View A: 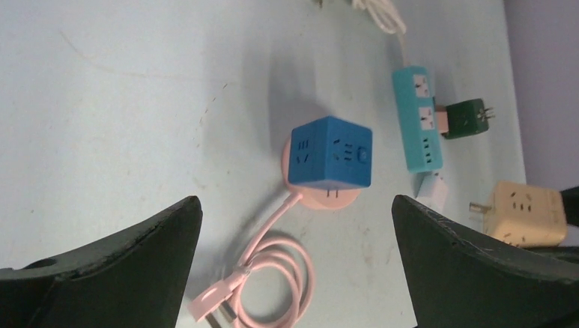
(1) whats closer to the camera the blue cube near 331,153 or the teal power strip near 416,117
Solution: blue cube
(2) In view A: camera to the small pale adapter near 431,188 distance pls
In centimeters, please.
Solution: 47.1
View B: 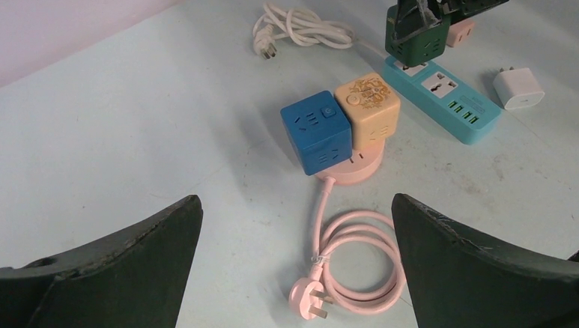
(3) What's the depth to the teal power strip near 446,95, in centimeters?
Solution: 38.9
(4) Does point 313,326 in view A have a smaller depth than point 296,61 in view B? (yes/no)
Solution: yes
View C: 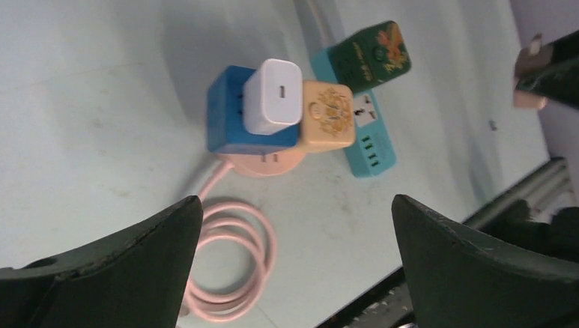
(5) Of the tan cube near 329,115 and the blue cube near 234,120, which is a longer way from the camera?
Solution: tan cube
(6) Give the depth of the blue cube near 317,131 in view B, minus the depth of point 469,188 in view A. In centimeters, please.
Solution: -25.3
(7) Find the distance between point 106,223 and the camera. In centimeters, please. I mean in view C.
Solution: 26.8
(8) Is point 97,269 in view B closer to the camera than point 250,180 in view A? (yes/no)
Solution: yes
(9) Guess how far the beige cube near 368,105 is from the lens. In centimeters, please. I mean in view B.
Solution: 33.0
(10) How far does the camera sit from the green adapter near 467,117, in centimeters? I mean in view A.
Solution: 50.3
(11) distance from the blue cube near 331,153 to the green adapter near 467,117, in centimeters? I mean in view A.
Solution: 33.9
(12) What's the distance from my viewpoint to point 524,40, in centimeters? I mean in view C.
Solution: 66.0
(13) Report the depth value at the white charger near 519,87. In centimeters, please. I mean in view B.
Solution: 38.2
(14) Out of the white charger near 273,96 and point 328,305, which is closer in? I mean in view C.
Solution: white charger near 273,96
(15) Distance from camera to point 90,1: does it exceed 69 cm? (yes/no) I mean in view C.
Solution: no
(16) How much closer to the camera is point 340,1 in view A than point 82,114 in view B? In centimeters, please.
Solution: 8.3
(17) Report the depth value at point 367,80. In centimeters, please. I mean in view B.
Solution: 34.8
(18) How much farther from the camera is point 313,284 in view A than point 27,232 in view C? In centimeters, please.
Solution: 11.4
